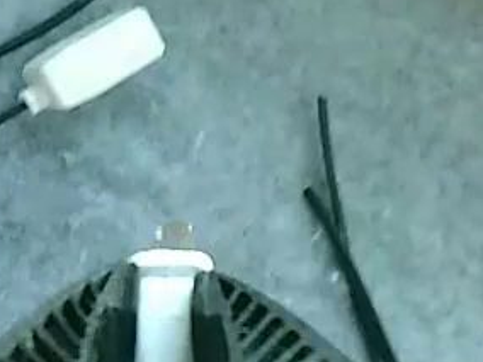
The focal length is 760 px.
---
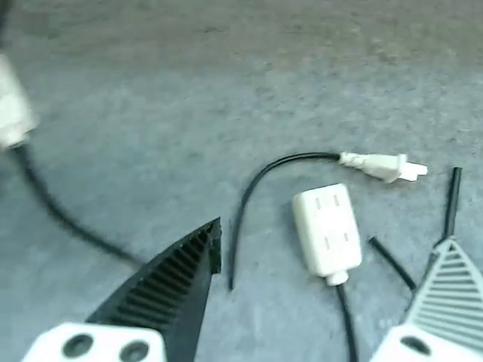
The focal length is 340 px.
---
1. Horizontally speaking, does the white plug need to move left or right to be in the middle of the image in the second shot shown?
left
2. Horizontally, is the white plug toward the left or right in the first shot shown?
left
